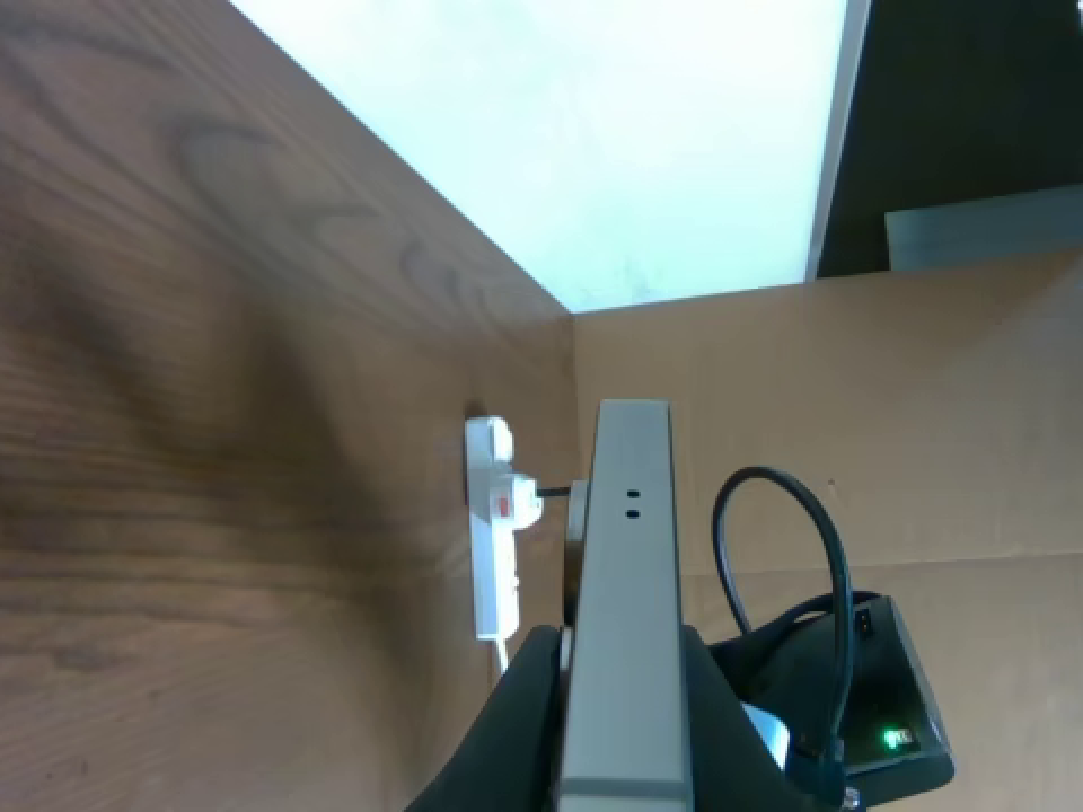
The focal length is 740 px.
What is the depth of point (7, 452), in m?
0.27
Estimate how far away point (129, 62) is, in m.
0.34
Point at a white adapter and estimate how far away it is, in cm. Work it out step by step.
Location: (506, 504)
Opposite edges: (500, 418), (513, 632)
Size in pixels = √((513 - 500)² + (632 - 418)²) = 214 px
Actual size ≈ 20.4 cm
Depth = focal length · actual size / size in pixels = 740 · 20.4 / 214 = 70.5 cm
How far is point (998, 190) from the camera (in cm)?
99.9
